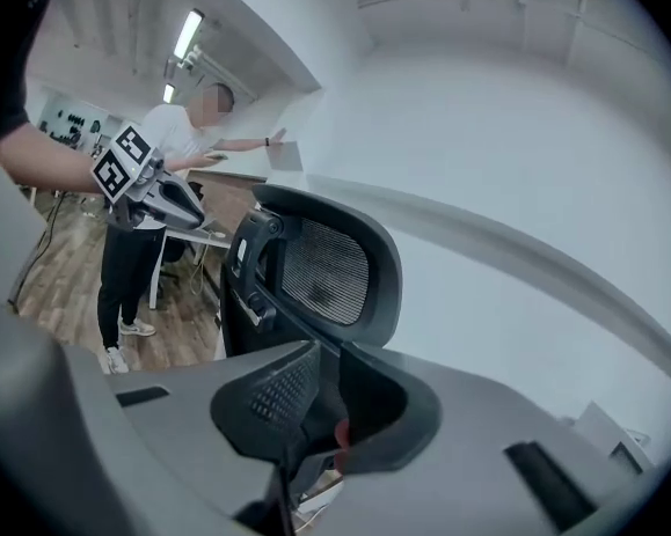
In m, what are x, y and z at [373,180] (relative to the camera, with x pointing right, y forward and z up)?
(0.210, 0.876, 0.479)

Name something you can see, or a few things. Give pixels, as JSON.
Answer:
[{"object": "backrest", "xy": [323, 270]}]

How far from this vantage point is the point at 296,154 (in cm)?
103.9

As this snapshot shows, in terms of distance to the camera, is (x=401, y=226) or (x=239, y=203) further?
(x=239, y=203)

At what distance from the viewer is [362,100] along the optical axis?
95.3cm

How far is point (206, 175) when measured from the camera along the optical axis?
8.931 ft

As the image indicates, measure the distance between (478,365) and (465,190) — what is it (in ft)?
2.75

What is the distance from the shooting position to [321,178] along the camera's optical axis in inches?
42.92

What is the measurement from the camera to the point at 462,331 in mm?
721

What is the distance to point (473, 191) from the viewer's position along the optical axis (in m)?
0.63

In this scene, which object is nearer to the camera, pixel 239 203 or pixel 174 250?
pixel 174 250

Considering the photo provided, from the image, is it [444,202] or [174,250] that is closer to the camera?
[444,202]

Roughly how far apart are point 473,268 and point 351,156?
92.2 centimetres

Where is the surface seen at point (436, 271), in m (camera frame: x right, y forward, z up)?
(0.507, 0.812, -0.022)

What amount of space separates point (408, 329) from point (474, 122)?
1176 mm

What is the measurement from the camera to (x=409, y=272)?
2.883ft

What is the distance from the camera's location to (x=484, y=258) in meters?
0.69

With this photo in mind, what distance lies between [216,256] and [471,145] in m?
2.76
